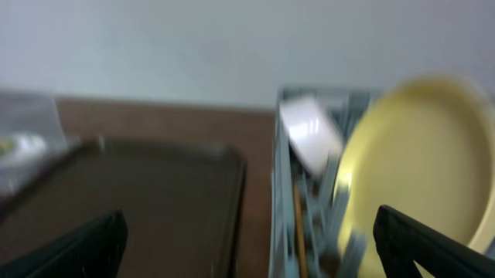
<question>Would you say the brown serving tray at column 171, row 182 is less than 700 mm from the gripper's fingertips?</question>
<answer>Yes.</answer>
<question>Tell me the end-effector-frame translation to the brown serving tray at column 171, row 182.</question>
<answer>Left 111 mm, then down 144 mm, then forward 238 mm.</answer>
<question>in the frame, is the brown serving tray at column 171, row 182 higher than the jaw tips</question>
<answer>Yes.</answer>
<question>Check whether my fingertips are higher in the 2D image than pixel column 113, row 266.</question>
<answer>Yes.</answer>
